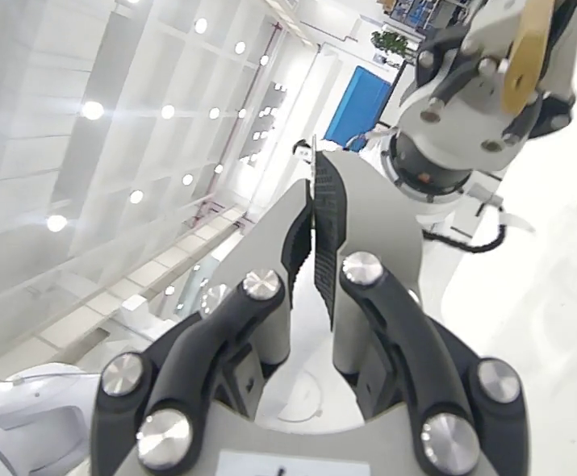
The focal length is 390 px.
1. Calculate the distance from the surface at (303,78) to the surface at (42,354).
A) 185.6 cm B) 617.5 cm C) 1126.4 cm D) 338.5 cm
B)
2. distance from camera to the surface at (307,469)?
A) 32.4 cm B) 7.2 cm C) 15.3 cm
B)
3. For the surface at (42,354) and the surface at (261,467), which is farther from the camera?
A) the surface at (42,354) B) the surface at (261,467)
A)
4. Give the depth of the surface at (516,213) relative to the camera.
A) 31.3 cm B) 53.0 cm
B)
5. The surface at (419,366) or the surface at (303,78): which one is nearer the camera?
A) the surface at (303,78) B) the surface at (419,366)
B)
